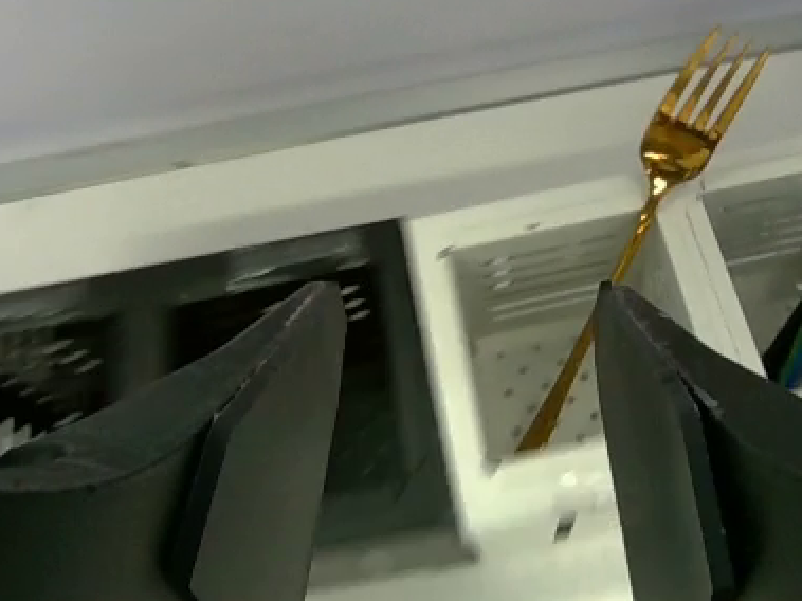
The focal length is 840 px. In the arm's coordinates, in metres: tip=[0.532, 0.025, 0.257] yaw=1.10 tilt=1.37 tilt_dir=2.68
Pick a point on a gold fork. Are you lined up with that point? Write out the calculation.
Gold fork: pixel (680, 136)
Where the gripper would land if lowered straight down: (494, 452)
Error right in the picture ≈ 0.065 m
Error up in the picture ≈ 0.097 m
Picture right, in the arm's axes = (cos(yaw), sin(yaw)) = (cos(1.10), sin(1.10)) = (0.454, 0.891)
Picture up, in the arm's axes = (-sin(yaw), cos(yaw)) = (-0.891, 0.454)
Move = error right × picture right + error up × picture up = 0.065 × (0.454, 0.891) + 0.097 × (-0.891, 0.454) = (-0.057, 0.102) m
Target = tip + move = (0.532, 0.025) + (-0.057, 0.102) = (0.475, 0.127) m
Length of the move = √((-0.057)² + 0.102²) = 0.117 m
Lined up (within 0.02 m)? 0.117 ≥ 0.02, so no
